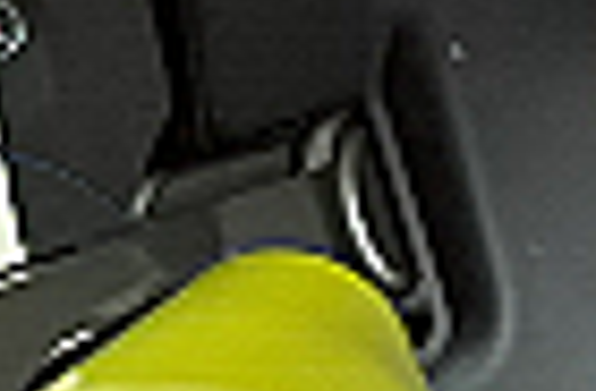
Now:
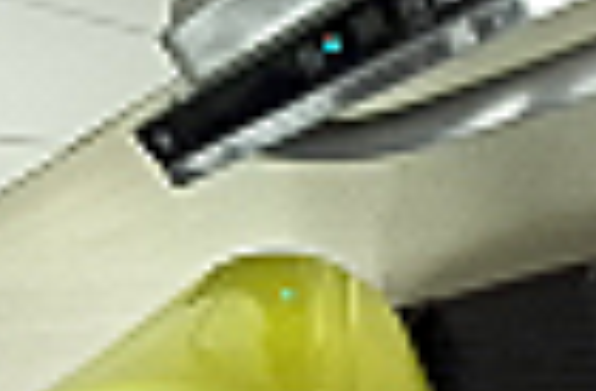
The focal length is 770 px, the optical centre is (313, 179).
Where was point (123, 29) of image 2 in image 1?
out of view
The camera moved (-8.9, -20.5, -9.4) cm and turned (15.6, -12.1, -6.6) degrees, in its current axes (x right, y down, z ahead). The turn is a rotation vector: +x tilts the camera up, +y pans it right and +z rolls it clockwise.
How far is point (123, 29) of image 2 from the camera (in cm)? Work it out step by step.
In image 1: out of view, so can't triangulate
Depth ~ 116.9 cm
